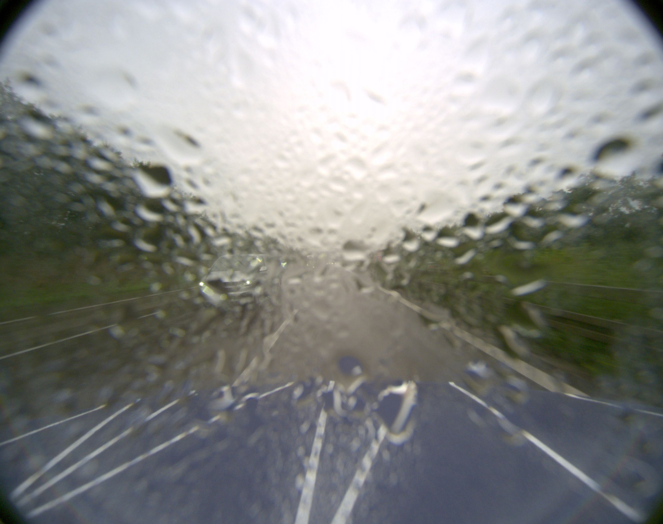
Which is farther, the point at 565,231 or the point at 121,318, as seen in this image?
the point at 565,231

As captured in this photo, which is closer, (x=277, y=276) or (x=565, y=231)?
(x=277, y=276)

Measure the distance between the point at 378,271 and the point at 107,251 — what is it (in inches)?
903

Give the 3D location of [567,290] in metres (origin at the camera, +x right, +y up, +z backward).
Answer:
(4.32, -0.48, -4.28)

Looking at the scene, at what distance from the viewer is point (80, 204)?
2039 cm

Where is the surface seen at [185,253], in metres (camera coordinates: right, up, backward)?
(-20.06, 1.55, -31.59)

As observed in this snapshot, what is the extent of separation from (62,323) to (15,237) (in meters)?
16.9

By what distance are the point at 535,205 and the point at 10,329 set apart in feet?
173

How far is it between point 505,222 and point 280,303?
1815 inches

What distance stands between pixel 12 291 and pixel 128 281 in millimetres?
6978

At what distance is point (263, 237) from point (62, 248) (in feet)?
153

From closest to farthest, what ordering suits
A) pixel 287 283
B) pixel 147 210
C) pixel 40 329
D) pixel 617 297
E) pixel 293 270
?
pixel 617 297
pixel 40 329
pixel 287 283
pixel 293 270
pixel 147 210

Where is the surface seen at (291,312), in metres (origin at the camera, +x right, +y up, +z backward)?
(-1.36, -1.57, -7.68)

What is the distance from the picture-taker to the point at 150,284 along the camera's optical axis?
18.9 m

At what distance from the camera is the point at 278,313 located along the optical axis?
761cm

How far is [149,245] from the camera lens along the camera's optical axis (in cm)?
2704

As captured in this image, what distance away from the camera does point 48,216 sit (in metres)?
17.3

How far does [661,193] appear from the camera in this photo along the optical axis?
2130 cm

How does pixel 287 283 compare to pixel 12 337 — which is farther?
pixel 287 283

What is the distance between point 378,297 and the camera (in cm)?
1067

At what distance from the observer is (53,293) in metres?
13.5

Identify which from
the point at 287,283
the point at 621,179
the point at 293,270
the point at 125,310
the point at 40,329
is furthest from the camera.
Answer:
the point at 621,179

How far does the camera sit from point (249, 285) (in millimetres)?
7785
